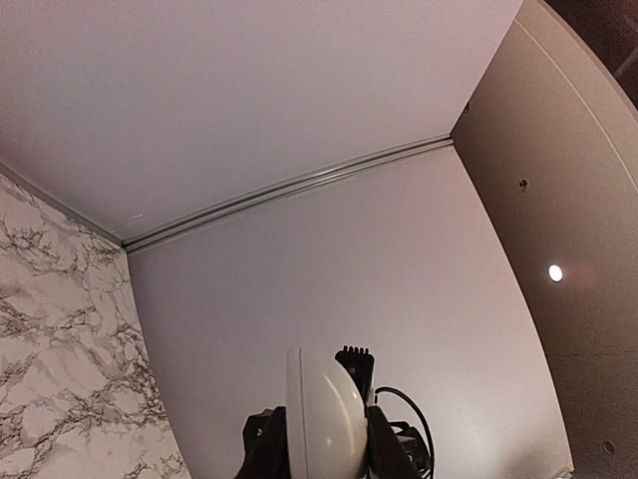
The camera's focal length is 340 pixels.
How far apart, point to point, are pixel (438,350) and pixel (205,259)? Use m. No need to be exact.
roughly 0.61 metres
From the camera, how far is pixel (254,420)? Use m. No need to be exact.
Somewhere near 0.21 metres.
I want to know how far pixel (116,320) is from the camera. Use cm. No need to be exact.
60 centimetres, roughly.
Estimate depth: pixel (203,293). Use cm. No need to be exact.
The depth is 78 centimetres.
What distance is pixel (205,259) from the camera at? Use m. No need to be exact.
About 0.80 metres from the camera.
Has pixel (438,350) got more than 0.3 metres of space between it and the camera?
yep
